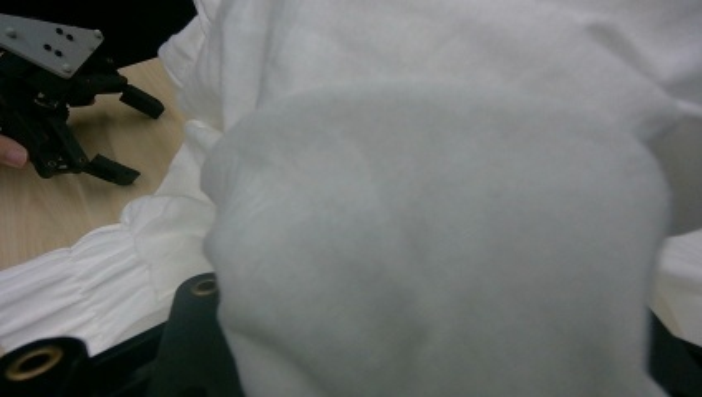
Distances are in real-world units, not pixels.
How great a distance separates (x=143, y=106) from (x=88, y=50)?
0.081 metres

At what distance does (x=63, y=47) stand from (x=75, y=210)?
0.473ft

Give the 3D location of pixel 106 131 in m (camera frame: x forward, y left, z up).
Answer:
(0.391, 0.266, 0.073)

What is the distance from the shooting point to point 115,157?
373 mm

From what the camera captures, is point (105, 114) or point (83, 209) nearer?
point (83, 209)

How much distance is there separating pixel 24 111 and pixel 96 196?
0.293 feet

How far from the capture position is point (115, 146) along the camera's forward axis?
38.1cm

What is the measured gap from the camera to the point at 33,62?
27.3 cm

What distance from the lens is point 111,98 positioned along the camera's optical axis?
1.365 ft

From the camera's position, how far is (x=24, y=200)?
1.103ft

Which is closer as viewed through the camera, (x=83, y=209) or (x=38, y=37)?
(x=38, y=37)

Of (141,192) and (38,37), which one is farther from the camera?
(141,192)

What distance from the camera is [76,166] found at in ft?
1.014

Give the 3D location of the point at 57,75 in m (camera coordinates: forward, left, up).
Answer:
(0.298, 0.244, 0.103)

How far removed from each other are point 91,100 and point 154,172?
0.113 metres

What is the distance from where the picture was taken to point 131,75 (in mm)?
438

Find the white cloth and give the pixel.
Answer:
(431,248)

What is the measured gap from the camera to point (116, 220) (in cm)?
33.1
